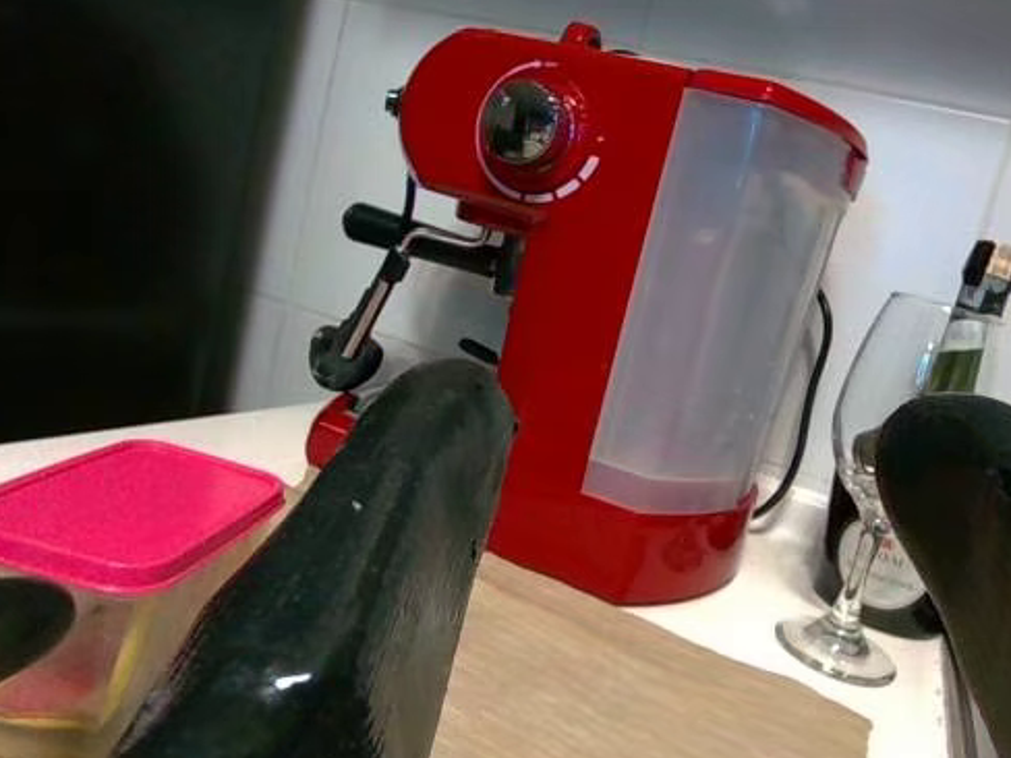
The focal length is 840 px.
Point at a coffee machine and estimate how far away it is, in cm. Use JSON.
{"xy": [614, 295], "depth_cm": 43.8}
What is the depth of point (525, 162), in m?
0.44
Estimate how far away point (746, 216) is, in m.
0.43
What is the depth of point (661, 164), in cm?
42.8
